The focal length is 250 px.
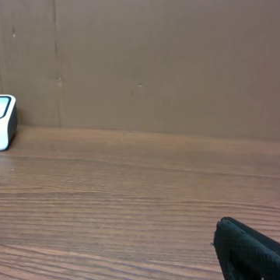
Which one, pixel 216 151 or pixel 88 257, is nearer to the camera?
pixel 88 257

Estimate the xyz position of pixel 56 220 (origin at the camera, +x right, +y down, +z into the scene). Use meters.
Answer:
(-0.117, 0.113, 0.339)

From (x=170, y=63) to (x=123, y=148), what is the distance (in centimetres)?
21.2

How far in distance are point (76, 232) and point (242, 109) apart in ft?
1.54

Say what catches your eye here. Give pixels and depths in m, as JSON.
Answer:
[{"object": "brown cardboard wall", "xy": [161, 63], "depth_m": 0.569}]

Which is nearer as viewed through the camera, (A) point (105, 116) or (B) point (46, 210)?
(B) point (46, 210)

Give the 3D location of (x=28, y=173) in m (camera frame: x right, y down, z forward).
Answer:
(-0.202, 0.062, 0.431)

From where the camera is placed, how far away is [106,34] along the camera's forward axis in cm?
53.8

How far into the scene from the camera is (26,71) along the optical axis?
1.849ft

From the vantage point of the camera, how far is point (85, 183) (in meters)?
0.43

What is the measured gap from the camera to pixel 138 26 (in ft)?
1.75

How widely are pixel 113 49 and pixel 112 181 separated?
11.60 inches

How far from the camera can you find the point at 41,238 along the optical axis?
0.31m

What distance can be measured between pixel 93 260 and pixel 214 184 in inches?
10.08

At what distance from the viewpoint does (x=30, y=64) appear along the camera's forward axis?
557 millimetres

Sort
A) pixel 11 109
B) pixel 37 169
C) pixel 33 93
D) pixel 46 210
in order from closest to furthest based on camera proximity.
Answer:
pixel 46 210 < pixel 37 169 < pixel 11 109 < pixel 33 93

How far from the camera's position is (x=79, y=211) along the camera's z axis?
36.3cm

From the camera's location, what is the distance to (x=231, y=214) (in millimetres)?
395
